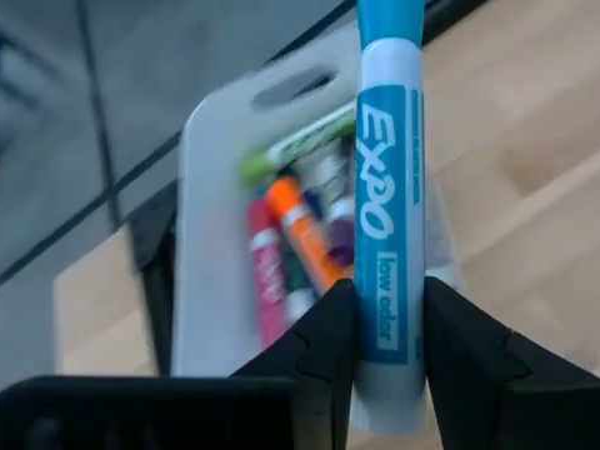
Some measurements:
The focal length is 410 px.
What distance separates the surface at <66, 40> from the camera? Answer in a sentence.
From the lens, the surface at <66, 40> is about 2793 millimetres away.
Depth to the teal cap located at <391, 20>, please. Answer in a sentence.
The depth of the teal cap located at <391, 20> is 99 millimetres.
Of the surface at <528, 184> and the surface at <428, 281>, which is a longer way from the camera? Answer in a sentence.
As for the surface at <528, 184> and the surface at <428, 281>, the farther away is the surface at <528, 184>.
